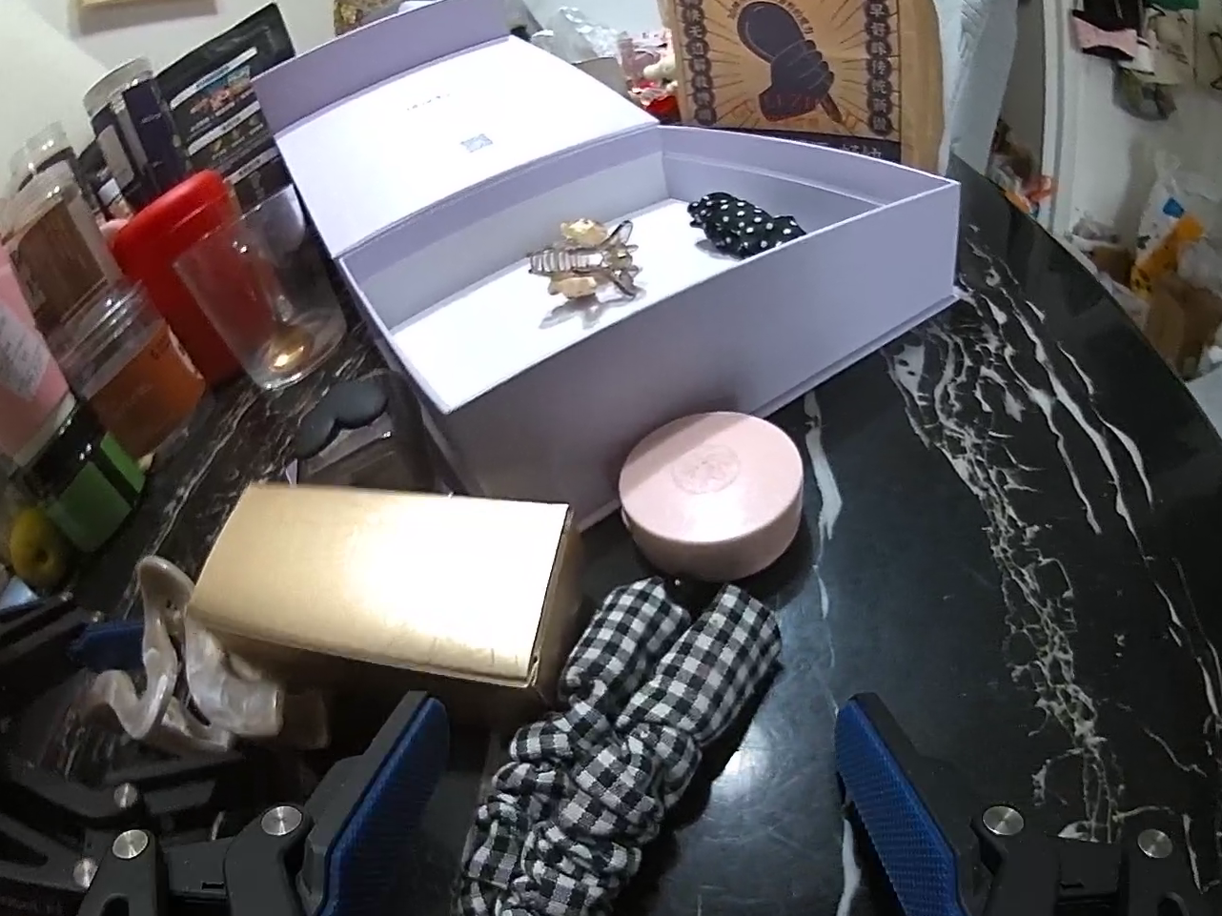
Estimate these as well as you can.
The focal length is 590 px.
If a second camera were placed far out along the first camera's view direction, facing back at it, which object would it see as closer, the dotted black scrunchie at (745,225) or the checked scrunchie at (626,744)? The dotted black scrunchie.
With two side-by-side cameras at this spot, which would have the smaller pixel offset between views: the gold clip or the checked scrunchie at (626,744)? The gold clip.
